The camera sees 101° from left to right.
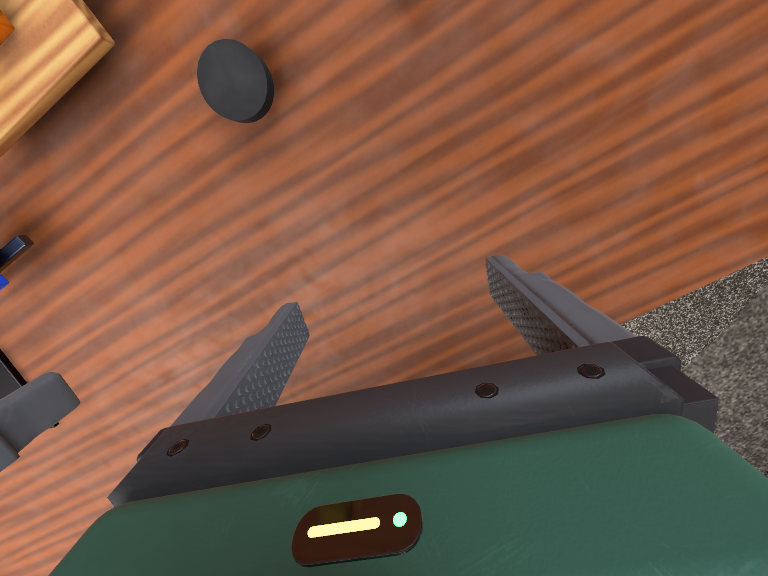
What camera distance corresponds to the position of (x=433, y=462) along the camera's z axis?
0.05 metres

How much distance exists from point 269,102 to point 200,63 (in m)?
0.05

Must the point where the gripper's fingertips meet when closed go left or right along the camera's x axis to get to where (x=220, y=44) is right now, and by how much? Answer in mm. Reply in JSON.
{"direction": "left", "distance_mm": 130}

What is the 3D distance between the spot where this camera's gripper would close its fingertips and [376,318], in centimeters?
18.7

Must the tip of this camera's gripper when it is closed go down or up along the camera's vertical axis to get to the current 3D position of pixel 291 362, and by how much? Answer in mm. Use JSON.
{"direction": "down", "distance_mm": 32}

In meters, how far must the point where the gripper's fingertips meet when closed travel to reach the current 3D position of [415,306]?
0.18

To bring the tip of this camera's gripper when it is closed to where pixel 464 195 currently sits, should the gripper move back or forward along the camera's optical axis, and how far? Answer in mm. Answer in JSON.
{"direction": "forward", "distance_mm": 132}

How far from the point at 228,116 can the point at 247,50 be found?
0.05m

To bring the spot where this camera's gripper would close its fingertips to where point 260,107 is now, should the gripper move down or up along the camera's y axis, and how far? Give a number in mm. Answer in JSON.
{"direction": "up", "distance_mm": 154}

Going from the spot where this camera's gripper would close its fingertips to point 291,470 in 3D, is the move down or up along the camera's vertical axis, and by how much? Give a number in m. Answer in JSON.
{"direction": "down", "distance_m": 0.029}

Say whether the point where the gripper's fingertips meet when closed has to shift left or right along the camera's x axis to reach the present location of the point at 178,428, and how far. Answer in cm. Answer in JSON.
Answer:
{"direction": "left", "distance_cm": 5.7}

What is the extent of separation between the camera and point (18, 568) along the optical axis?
568 millimetres

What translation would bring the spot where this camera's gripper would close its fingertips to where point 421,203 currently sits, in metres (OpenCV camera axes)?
(0.033, -0.093, 0.136)

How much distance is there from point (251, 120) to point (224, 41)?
54 millimetres

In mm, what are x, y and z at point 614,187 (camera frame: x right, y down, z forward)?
(228, -99, 311)

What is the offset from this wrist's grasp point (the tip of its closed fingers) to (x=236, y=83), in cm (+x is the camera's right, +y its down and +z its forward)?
(-12.1, -16.7, 6.1)

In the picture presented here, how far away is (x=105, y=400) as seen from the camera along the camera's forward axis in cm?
42.4

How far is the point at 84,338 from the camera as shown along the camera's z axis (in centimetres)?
38.9

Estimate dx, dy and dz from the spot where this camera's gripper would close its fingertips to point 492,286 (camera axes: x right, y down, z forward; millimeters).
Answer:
(53, -7, -16)

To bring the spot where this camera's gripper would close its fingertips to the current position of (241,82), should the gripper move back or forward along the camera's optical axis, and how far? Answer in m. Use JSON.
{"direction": "forward", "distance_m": 0.061}
